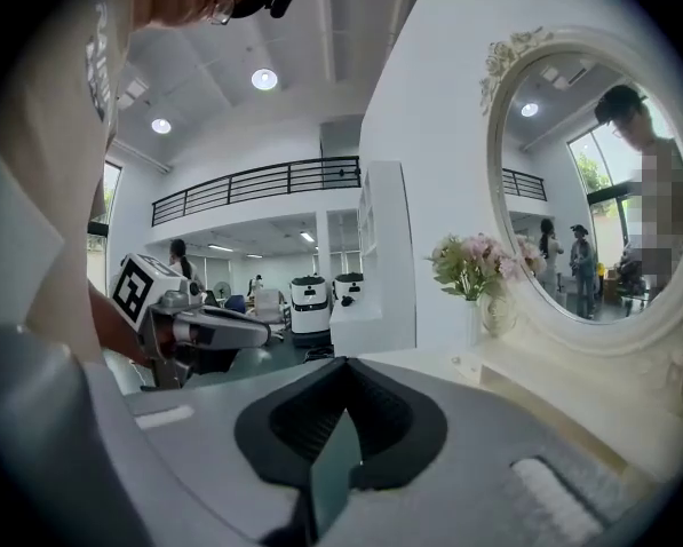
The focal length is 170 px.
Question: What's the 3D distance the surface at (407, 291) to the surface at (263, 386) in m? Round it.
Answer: 1.2

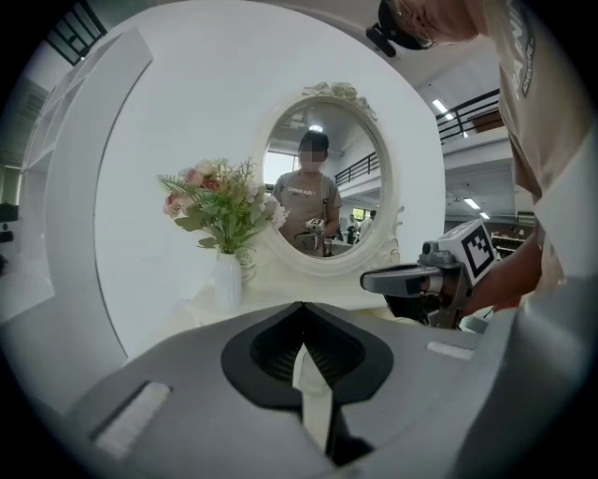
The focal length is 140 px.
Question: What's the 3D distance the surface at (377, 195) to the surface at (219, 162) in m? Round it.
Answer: 0.5

